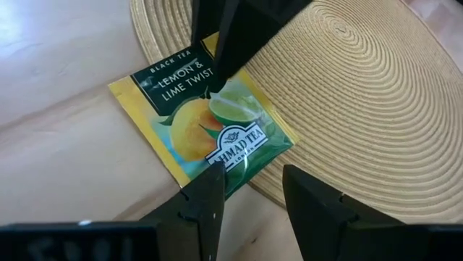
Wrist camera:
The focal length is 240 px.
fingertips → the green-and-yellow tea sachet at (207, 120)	0.033 meters
